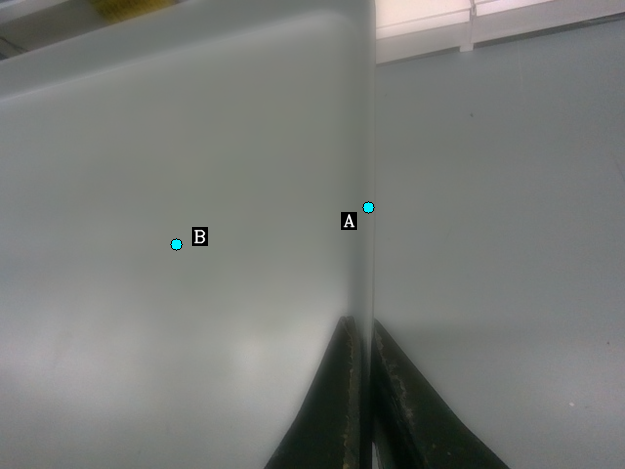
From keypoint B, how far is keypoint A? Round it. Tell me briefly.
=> Somewhere around 0.07 metres.
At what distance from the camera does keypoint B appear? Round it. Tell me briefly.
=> 0.14 metres or so.
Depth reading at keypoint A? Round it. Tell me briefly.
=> 0.11 metres or so.
